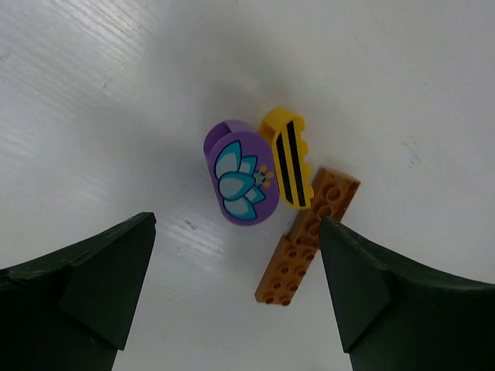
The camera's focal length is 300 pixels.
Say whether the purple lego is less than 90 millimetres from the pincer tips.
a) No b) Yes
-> b
